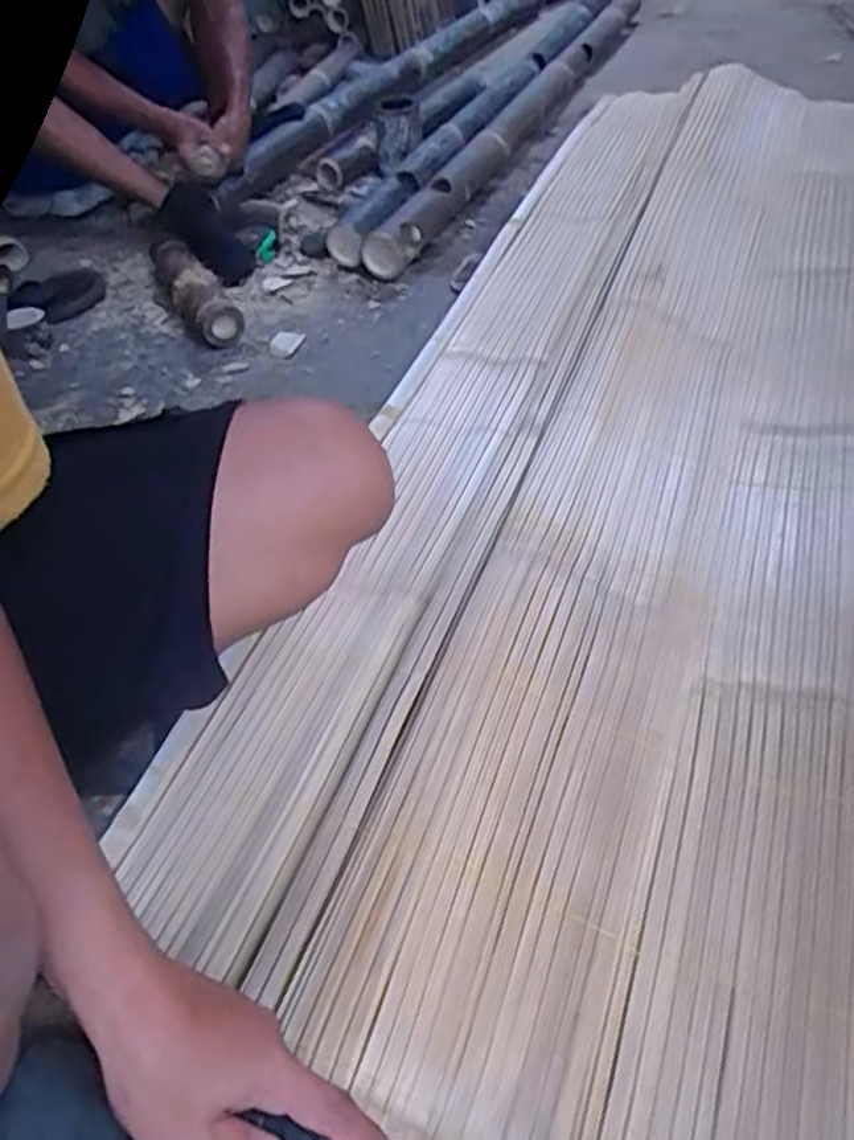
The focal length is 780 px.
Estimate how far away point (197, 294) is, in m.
1.303
